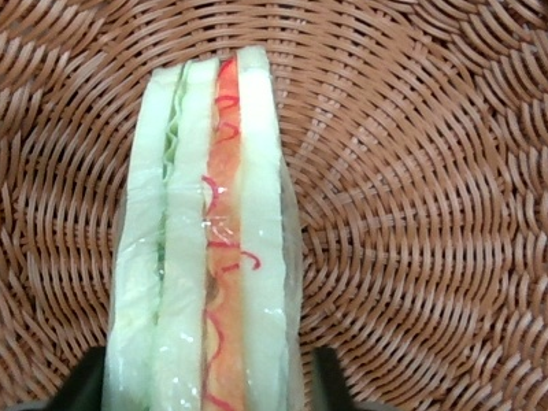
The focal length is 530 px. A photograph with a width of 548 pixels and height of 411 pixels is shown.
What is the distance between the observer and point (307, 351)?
0.799ft

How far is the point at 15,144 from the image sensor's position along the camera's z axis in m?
0.220

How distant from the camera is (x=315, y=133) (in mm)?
222

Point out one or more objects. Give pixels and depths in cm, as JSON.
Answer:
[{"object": "sandwich", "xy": [211, 303], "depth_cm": 14.5}, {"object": "reddish-brown wicker basket", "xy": [470, 139], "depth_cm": 22.2}]

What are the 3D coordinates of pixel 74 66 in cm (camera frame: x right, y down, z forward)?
(-8.3, -5.8, 21.7)

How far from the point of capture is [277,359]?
14.1 cm

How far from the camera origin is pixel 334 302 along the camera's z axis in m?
0.238

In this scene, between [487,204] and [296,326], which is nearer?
[296,326]

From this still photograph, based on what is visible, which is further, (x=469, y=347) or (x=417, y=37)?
(x=469, y=347)

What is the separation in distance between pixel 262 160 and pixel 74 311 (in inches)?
5.12

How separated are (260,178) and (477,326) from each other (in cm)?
13.6

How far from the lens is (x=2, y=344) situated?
22.5cm

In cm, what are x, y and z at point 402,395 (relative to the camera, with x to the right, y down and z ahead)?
(5.9, 8.8, 24.8)

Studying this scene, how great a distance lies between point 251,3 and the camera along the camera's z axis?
0.213 m

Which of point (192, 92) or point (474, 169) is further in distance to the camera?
point (474, 169)

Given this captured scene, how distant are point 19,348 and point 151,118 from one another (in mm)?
126

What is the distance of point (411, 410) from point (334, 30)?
17.3 centimetres

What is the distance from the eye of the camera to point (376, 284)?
234 mm
